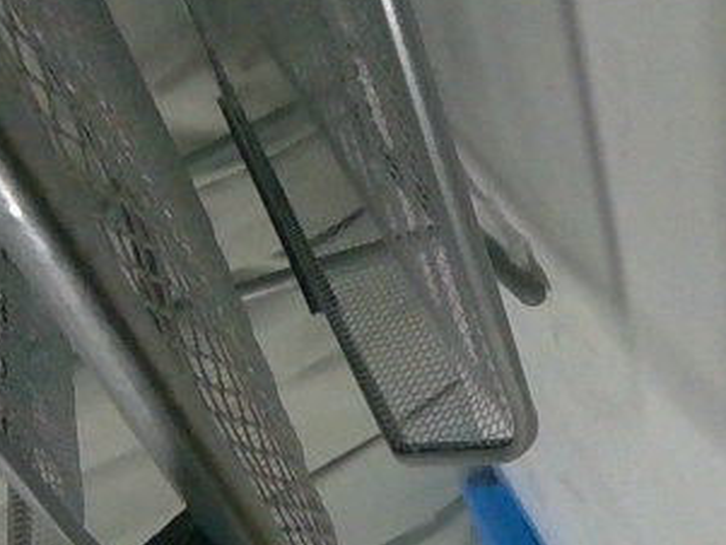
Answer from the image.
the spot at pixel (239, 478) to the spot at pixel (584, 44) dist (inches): 5.8
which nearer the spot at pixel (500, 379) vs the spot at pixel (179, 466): spot at pixel (179, 466)
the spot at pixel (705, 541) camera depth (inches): 11.0
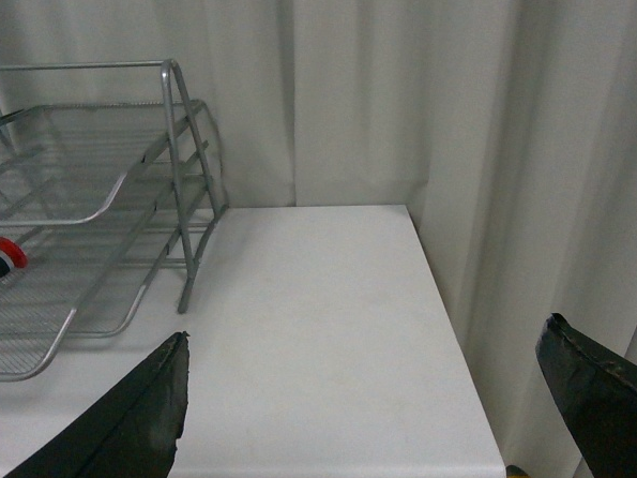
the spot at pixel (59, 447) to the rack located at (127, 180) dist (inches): 14.2
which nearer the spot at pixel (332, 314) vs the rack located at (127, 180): rack located at (127, 180)
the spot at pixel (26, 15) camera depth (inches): 22.6
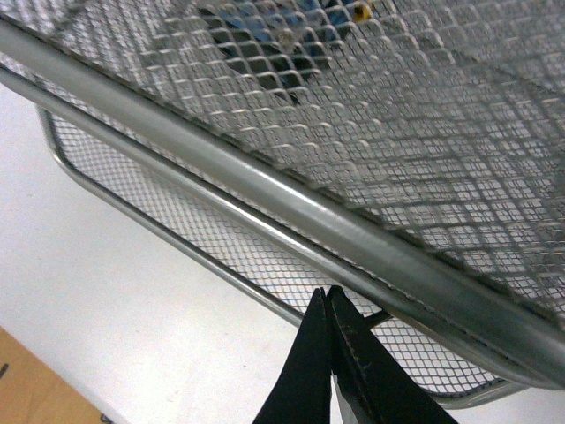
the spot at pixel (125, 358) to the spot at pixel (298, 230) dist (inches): 6.8
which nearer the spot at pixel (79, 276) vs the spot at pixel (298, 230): spot at pixel (298, 230)
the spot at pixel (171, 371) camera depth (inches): 7.8
